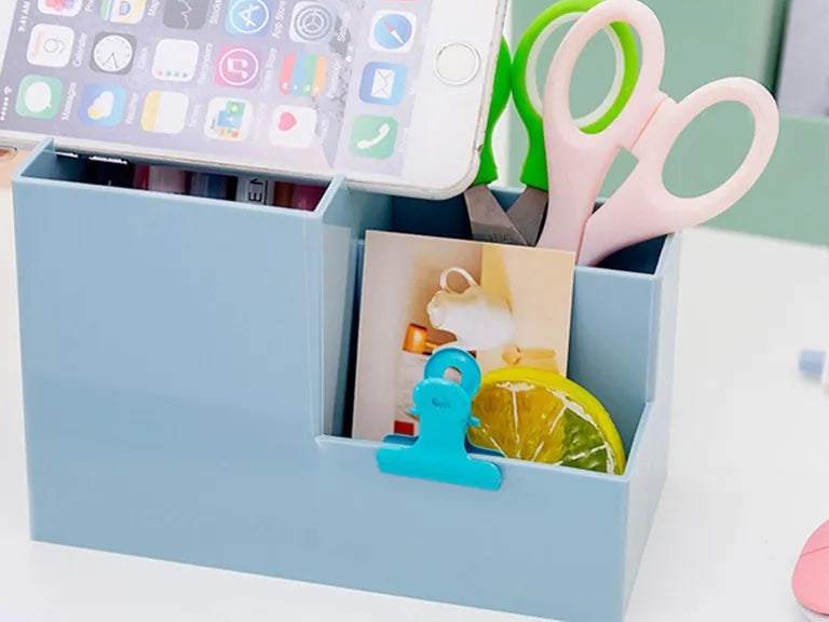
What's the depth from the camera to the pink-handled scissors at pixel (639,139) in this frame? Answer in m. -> 0.675 m
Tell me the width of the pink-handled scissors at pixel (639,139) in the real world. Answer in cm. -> 6.3 cm
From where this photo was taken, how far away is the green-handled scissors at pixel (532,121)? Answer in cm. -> 69.1 cm
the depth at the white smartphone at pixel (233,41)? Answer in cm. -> 66.8 cm
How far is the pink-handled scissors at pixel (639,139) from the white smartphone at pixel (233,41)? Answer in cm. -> 10.9 cm
